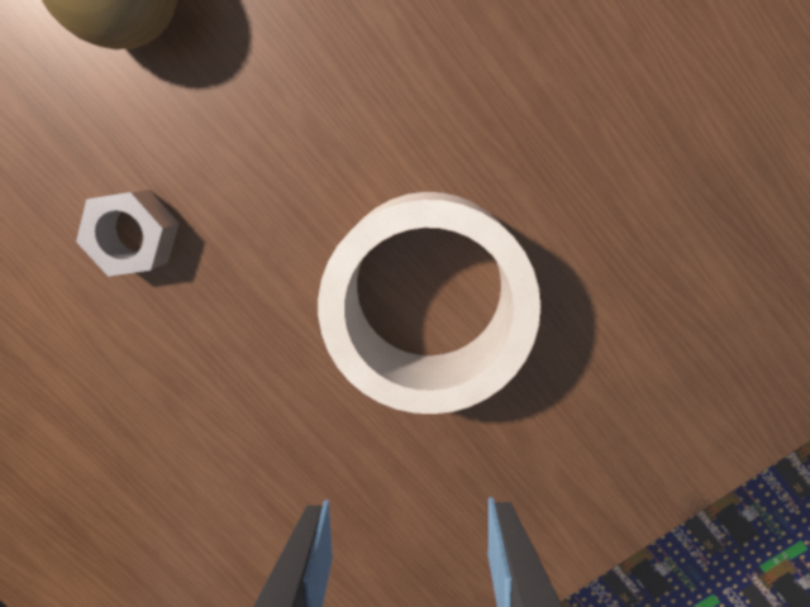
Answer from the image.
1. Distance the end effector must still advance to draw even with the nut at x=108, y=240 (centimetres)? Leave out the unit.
19.1
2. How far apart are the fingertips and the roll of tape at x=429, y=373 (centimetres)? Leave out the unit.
17.4
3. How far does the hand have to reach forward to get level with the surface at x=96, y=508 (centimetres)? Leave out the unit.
20.3
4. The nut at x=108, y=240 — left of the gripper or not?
Yes.
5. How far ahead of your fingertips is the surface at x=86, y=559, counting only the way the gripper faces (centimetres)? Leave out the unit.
20.4
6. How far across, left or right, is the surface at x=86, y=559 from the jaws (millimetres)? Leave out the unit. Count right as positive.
-199
